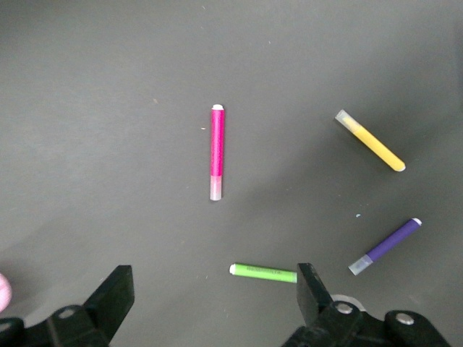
Looking at the image, is the green pen @ 264,273 situated on the gripper's left or right? Use a full sentence. Relative to my fingers, the green pen @ 264,273 is on my right.
Measured only along the gripper's pointing direction, how far away from the fingertips is the green pen @ 264,273? Use a full sentence. Only counting the approach direction, the green pen @ 264,273 is forward of the fingertip plane by 0.258m.
